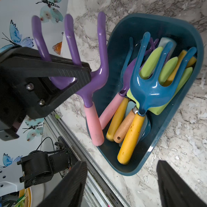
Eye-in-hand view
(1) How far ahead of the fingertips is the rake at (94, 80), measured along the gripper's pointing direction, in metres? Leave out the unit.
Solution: 0.060
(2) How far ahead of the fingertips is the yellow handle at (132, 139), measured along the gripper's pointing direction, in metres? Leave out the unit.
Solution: 0.095
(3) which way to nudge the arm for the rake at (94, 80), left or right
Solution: left
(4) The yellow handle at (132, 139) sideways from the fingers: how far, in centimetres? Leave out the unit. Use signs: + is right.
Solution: +1.9
